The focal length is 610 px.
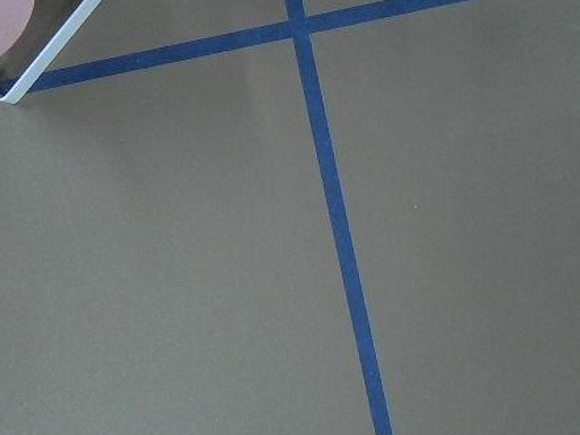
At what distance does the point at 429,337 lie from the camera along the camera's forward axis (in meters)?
0.363

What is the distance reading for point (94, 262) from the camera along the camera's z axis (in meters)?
0.368

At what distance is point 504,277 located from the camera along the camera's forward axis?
358mm

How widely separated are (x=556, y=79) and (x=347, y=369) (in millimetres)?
211

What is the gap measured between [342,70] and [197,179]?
4.18 inches

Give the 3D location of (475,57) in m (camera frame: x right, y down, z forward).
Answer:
(0.108, -0.094, 0.351)

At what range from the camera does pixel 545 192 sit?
35.4 centimetres

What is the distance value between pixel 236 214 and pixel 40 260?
0.119 metres

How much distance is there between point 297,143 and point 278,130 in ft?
0.046

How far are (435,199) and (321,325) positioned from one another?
101 millimetres

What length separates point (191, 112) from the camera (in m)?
0.360

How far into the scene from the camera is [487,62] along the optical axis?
351 mm

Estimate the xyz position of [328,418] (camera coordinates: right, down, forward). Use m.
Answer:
(0.023, 0.120, 0.368)

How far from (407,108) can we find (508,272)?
0.114 meters

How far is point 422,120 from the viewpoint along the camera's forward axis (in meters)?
0.355

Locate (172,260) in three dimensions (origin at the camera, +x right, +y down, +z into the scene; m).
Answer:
(-0.069, 0.026, 0.366)

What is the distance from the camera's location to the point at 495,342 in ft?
1.184

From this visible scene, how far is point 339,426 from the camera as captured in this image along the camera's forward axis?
36.8 centimetres
